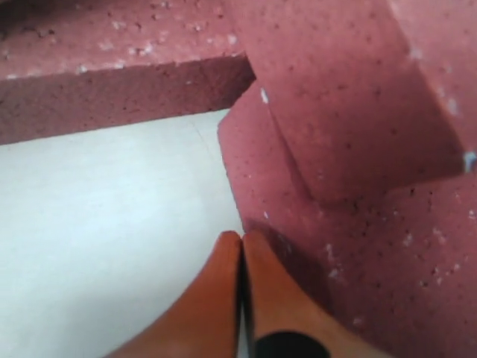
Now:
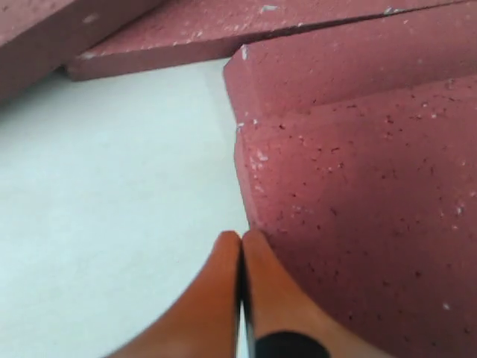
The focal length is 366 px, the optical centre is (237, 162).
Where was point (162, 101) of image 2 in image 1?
[110, 194]
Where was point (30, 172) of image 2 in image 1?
out of view
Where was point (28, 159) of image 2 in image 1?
out of view
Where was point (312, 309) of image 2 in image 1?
on the gripper
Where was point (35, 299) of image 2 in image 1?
out of view
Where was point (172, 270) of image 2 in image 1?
out of view
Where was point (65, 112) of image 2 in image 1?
out of view
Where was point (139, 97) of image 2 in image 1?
[60, 186]
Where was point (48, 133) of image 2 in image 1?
out of view
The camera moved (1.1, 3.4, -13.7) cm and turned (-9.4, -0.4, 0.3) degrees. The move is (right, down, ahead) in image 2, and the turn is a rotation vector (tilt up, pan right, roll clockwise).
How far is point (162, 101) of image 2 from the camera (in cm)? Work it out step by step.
Match in image 1: (110, 194)
Lens distortion: small
Without the rotation = (110, 194) rotated by (9.4, 0.4, -0.3) degrees = (113, 134)
Disparity in x = 113 − 162 = -49 px
Pixels from centre = 113 − 237 = -124 px
Depth = (focal length × move right − pixels from centre × move ahead) / disparity = (366 × 1.1 − (-124) × (-13.7)) / (-49) = (402.6 − 1698.8) / (-49) = -1296.2 / (-49) = 26.5 cm
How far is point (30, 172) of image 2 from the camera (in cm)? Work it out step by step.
Match in image 1: out of view, so can't triangulate
Estimated depth ≈ 23.7 cm
